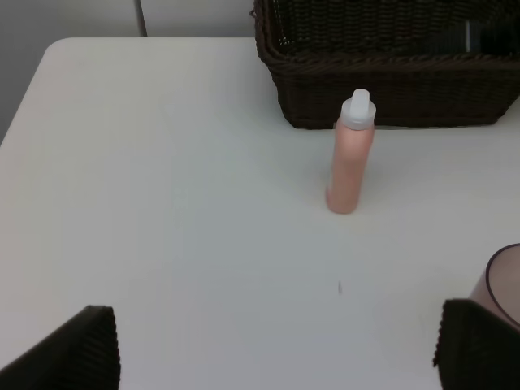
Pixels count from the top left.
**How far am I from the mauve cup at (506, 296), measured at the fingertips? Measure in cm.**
26.1cm

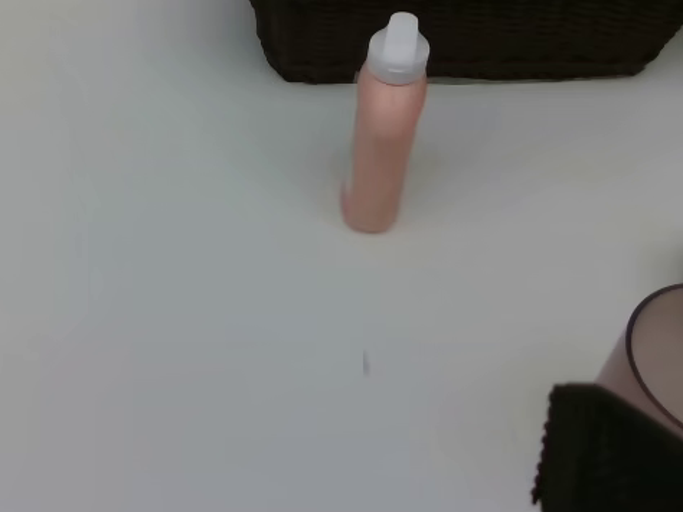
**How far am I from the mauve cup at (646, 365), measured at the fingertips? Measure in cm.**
25.1cm

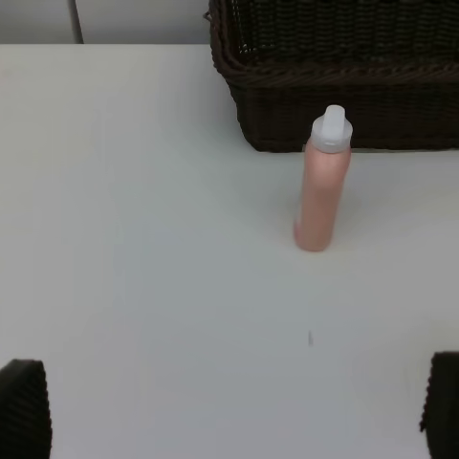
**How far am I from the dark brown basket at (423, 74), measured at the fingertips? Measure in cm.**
39.7cm

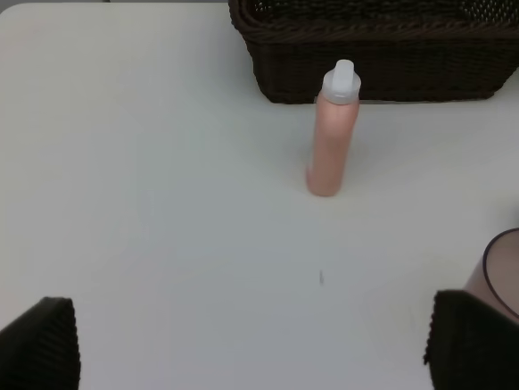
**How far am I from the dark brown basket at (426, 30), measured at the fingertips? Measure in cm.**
39.7cm

